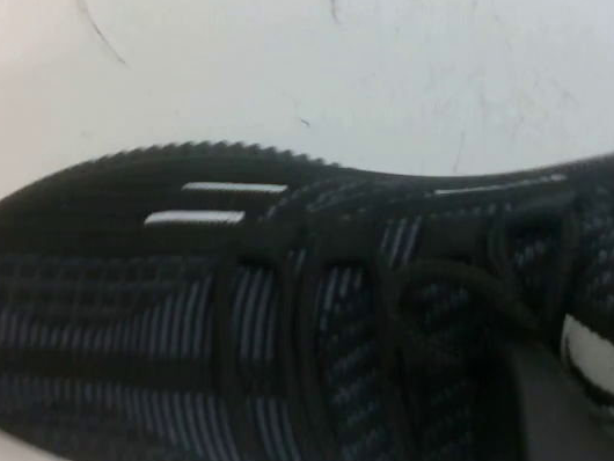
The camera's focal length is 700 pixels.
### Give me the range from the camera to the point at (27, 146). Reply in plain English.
Somewhere near 20.9cm.

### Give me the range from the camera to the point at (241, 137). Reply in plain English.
Somewhere near 20.7cm.

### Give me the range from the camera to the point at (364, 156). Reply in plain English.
Somewhere near 20.8cm.

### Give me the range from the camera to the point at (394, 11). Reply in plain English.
Somewhere near 20.4cm.

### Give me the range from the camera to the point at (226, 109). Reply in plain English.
Somewhere near 20.7cm.

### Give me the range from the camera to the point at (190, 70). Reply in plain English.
Somewhere near 20.6cm.

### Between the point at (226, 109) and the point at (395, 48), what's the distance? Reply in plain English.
5.2cm or so.

